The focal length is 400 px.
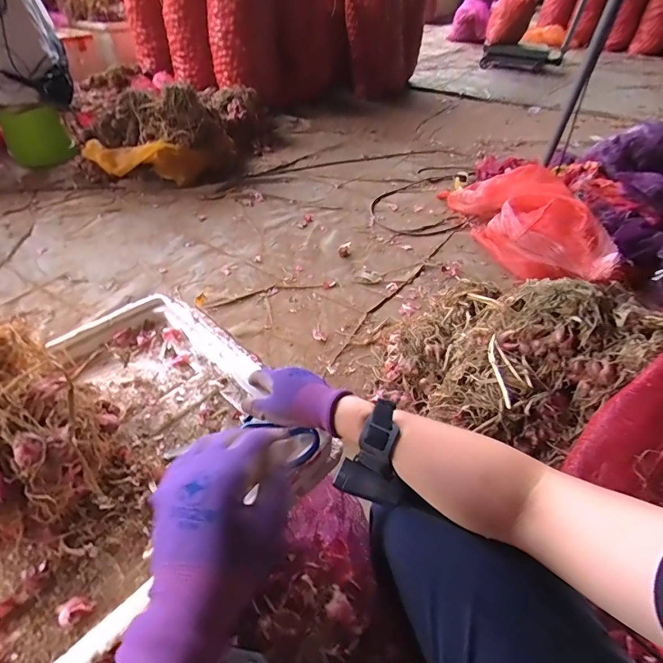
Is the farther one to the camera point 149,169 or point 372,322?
point 149,169

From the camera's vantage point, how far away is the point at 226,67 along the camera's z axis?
85.10 inches

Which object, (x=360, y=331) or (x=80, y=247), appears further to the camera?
(x=80, y=247)

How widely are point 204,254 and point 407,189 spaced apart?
983mm

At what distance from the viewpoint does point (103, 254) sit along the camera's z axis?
1.353m

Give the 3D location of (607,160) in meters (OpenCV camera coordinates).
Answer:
(1.281, -0.794, 1.834)

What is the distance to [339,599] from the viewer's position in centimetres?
49.5

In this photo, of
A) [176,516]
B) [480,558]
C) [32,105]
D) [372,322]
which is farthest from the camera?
[32,105]

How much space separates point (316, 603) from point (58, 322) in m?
1.079

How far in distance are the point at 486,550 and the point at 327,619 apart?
22.8 centimetres

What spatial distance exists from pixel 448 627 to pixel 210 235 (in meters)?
1.368

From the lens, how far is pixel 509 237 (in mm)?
1410

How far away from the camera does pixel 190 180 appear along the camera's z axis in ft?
5.632

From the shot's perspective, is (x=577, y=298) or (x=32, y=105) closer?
(x=577, y=298)

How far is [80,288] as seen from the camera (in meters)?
1.223

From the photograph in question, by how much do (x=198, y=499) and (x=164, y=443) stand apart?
0.999ft

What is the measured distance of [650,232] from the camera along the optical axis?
1470 millimetres

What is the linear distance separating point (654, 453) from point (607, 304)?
293 mm

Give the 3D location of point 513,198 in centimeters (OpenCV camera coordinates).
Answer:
(75.1, -54.7, 162.8)

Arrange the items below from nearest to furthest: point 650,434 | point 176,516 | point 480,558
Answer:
point 176,516
point 480,558
point 650,434

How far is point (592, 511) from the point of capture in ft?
1.022

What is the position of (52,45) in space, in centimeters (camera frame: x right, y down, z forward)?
(-116.4, -119.4, 164.9)

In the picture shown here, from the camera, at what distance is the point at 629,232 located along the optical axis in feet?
4.845
